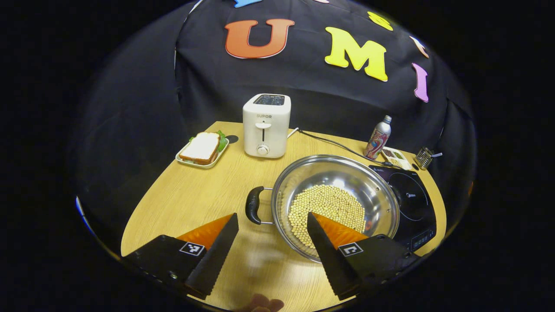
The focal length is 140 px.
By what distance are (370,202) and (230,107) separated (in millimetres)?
673

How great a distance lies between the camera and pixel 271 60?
0.448 metres

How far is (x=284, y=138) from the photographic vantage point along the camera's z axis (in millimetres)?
354

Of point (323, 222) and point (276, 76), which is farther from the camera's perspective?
point (276, 76)

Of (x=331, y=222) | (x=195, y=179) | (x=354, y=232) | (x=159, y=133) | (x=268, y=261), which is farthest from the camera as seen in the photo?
(x=159, y=133)

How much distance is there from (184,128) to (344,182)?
2.446ft

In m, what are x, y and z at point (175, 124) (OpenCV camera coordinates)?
(-0.500, -0.194, 0.532)

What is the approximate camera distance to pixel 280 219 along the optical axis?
20.4cm

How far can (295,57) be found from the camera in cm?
43.8

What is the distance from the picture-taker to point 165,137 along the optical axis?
0.504 metres

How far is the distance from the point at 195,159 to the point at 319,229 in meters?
0.340

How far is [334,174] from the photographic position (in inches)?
12.23

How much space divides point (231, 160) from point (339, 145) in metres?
0.391

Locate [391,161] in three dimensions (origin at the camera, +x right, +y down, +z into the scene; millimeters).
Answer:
(454, 12, 409)

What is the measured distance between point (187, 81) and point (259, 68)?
1.184 ft

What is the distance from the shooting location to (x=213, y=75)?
47.9 centimetres

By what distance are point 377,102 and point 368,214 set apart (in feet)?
2.011

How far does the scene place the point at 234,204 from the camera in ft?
0.873

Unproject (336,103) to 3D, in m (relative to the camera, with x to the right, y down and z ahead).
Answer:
(0.277, -0.291, 0.553)

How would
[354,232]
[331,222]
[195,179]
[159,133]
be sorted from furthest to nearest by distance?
[159,133] → [195,179] → [331,222] → [354,232]

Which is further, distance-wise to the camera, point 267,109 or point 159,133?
point 159,133

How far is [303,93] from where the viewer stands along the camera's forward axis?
543 mm
